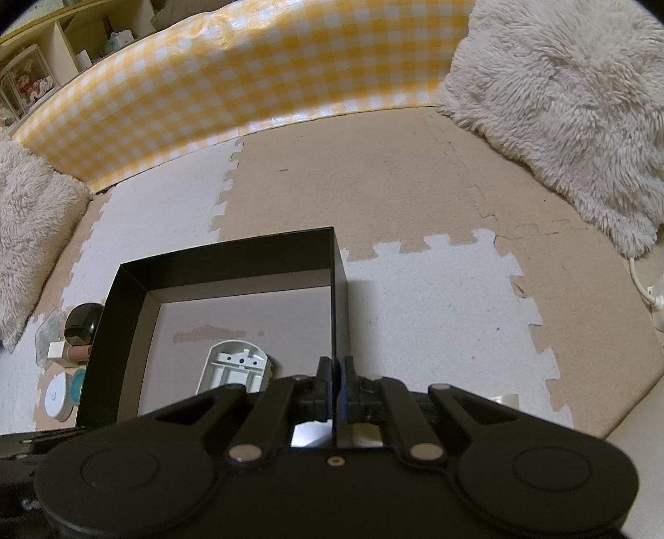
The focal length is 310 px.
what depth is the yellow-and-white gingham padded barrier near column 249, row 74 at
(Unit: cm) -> The camera is 35.2 centimeters from the yellow-and-white gingham padded barrier near column 249, row 74.
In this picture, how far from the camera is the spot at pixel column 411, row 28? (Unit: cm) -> Roughly 30.4 centimeters.
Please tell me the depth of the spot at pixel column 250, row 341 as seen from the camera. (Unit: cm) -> It's 24.4 centimeters away.
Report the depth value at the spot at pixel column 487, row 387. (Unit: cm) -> Estimated at 19.6 centimeters.
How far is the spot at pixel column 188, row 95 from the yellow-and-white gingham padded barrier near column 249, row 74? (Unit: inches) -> I'd say 3.9 inches.
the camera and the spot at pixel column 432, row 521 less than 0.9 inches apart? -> no
